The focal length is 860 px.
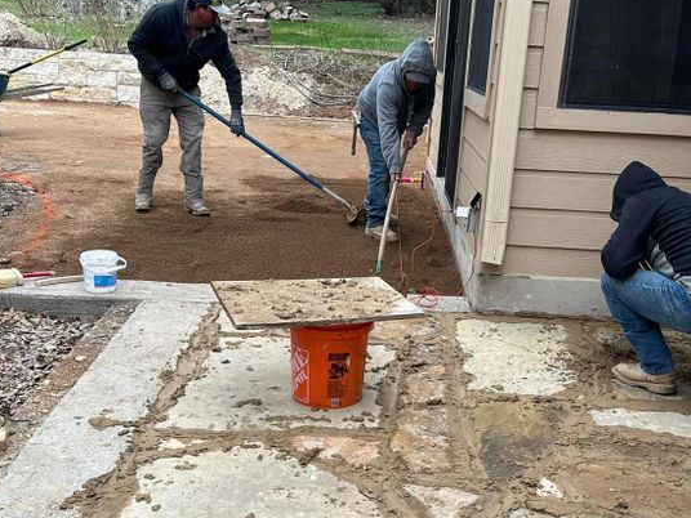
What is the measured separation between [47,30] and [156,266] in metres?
11.9

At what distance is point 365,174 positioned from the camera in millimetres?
8845

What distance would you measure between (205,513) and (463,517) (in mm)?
814

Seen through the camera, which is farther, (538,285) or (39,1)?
(39,1)

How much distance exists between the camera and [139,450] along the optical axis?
3.03 meters

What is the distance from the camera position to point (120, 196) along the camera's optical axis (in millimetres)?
7334

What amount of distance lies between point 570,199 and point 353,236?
2166mm

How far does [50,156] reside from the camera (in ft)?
29.9

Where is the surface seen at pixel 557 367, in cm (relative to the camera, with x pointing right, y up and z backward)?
(99, -51, -395)

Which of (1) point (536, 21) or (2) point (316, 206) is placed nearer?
(1) point (536, 21)

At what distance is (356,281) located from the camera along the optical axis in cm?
380

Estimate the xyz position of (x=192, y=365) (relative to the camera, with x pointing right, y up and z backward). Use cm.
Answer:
(-67, -47, -381)

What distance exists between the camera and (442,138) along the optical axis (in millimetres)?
7506

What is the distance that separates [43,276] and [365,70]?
10401mm

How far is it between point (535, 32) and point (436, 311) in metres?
1.52

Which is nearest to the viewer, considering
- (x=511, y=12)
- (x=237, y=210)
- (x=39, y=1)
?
(x=511, y=12)

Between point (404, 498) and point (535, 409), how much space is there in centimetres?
96

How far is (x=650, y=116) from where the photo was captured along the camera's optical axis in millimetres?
4352

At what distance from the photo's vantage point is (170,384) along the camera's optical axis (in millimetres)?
3593

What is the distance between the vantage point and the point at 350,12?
21809 mm

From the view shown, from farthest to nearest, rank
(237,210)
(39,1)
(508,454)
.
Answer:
1. (39,1)
2. (237,210)
3. (508,454)

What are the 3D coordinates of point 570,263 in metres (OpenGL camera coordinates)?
(1.21, -0.03, -4.61)

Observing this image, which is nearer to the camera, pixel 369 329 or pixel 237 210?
pixel 369 329
